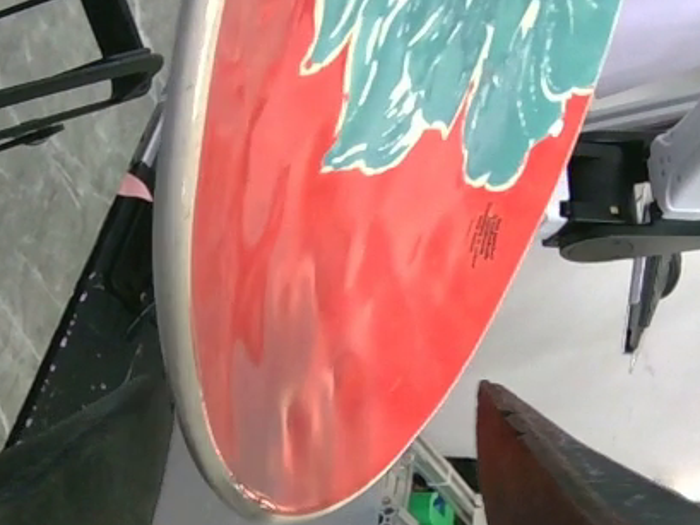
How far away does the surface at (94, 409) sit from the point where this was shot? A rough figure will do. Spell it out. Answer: Twelve centimetres
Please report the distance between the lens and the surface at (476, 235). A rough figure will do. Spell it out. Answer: Twenty-one centimetres
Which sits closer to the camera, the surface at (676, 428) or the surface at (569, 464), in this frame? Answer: The surface at (569, 464)
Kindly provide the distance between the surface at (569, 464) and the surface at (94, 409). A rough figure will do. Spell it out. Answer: Seven centimetres
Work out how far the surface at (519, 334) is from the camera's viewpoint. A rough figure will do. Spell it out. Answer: One hundred fifty centimetres
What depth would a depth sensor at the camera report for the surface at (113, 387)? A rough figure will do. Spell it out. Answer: Fifty-four centimetres
